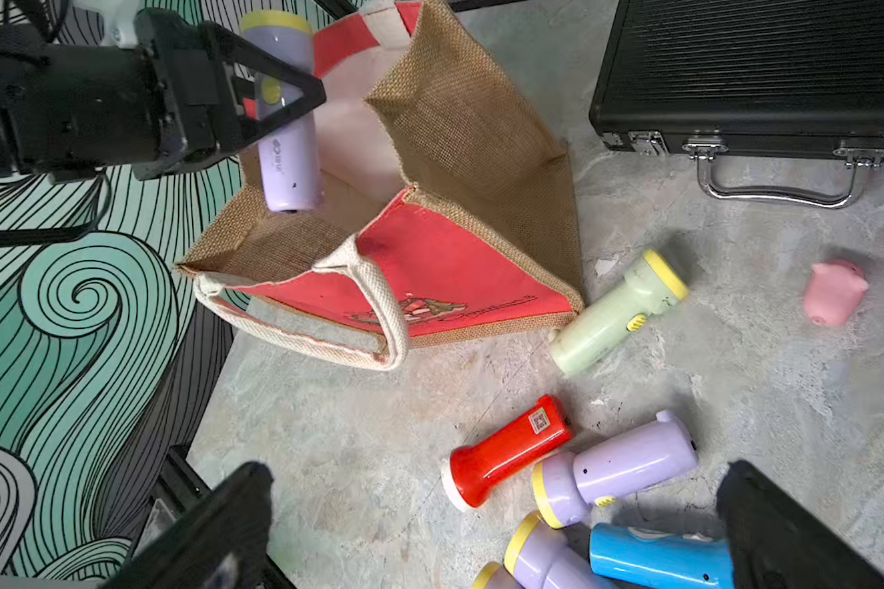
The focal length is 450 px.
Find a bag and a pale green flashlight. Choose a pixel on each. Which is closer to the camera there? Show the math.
Bag: pixel (435, 254), depth ~ 30.6 cm
Pale green flashlight: pixel (648, 293), depth ~ 35.4 cm
Comparison: 30.6 < 35.4
Closer: bag
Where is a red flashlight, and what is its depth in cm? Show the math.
Pixel: (480, 465)
Edges: (446, 493), (560, 409)
Size in the image = sqrt((560 - 446)**2 + (493 - 409)**2) = 142 px
Physical size ~ 11.7 cm
Distance = focal length * physical size / size in the image = 450 * 11.7 / 142 = 37.1 cm
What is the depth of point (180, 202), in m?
0.658
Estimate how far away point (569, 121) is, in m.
0.502
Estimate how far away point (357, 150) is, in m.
0.492
